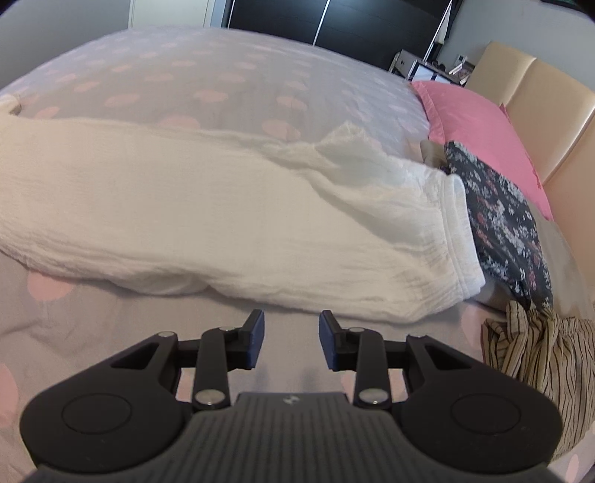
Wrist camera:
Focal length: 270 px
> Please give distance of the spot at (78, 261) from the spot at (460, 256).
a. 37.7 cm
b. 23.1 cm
a.
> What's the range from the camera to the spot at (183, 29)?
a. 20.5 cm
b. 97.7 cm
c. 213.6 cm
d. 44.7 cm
b.
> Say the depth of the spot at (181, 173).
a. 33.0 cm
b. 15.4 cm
a.
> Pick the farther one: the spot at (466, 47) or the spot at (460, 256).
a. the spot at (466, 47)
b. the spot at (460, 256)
a.
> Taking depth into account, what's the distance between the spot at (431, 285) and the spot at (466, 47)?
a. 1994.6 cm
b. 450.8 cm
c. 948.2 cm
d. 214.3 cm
d.
